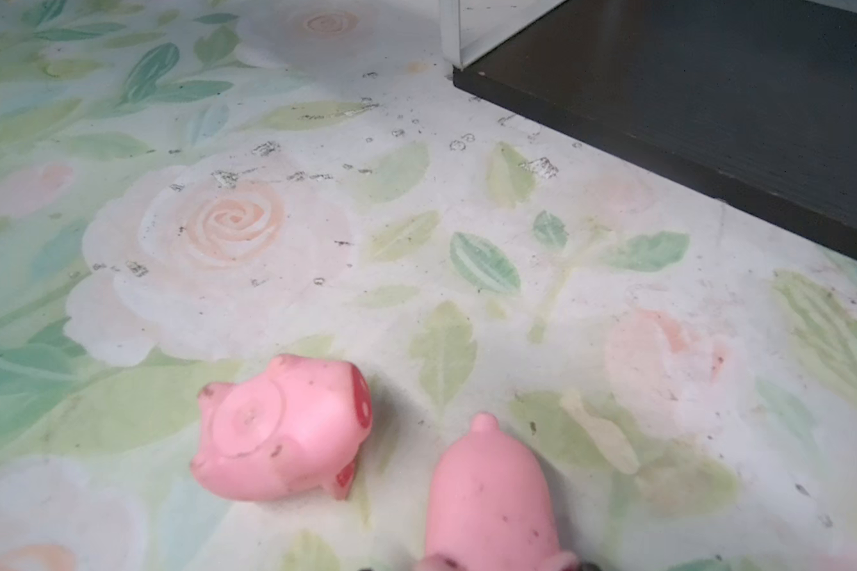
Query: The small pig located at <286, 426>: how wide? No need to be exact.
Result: 4 centimeters
